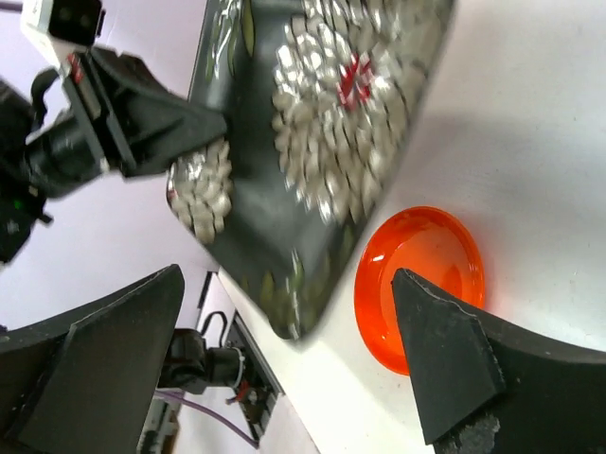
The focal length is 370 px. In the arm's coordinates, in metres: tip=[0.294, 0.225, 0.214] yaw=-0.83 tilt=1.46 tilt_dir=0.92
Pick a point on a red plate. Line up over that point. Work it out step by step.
Red plate: at (423, 240)
Spot straight below the gripper: (552, 329)
Error right in the picture ≈ -0.084 m
Error up in the picture ≈ 0.097 m
Picture right, in the arm's axes = (cos(yaw), sin(yaw)) = (cos(-0.83), sin(-0.83)) = (0.675, -0.738)
Picture up, in the arm's axes = (-sin(yaw), cos(yaw)) = (0.738, 0.675)
Move = error right · picture right + error up · picture up = -0.084 · (0.675, -0.738) + 0.097 · (0.738, 0.675) = (0.015, 0.127) m
New position = tip + move = (0.294, 0.225) + (0.015, 0.127) = (0.309, 0.352) m
Distance to move = √(0.015² + 0.127²) = 0.128 m
Already lined up (within 0.02 m)? 0.128 ≥ 0.02, so no
